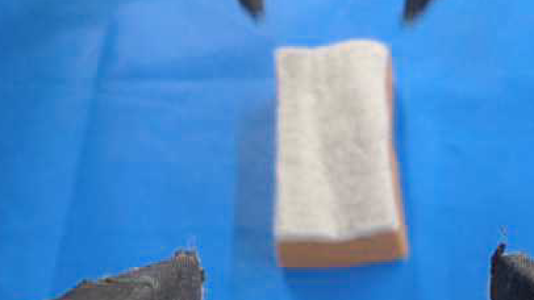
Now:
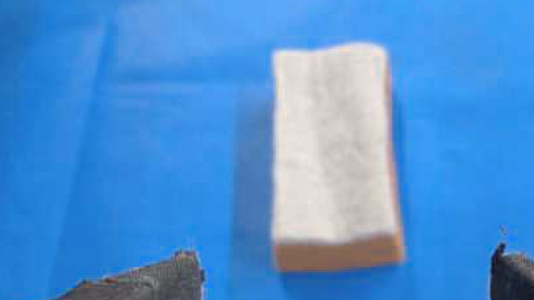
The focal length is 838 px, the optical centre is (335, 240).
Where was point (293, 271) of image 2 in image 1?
[296, 268]
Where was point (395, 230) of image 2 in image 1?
[397, 227]
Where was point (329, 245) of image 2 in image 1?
[331, 242]
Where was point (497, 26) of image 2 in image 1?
[499, 24]
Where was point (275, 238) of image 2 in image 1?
[277, 236]
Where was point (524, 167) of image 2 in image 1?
[526, 164]
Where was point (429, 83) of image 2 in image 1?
[431, 80]
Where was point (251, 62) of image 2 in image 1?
[254, 61]
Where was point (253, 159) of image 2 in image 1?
[254, 157]
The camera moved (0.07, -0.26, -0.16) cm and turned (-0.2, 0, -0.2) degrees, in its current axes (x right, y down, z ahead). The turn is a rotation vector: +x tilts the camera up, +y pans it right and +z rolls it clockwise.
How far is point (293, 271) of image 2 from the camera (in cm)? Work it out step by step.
Match in image 1: (296, 268)
Lens distortion: small
Corrected for the turn = (296, 268) rotated by (0.2, 0, 0.2) degrees = (296, 265)
Disparity in y = 265 - 271 = -6 px, too small to triangulate
Depth by eye ~ 38.6 cm
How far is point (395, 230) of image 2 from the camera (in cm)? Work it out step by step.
Match in image 1: (397, 227)
Lens distortion: small
Corrected for the turn = (397, 227) rotated by (0.2, 0, 0.2) degrees = (397, 224)
Disparity in y = 224 - 230 = -6 px, too small to triangulate
Depth by eye ~ 36.0 cm
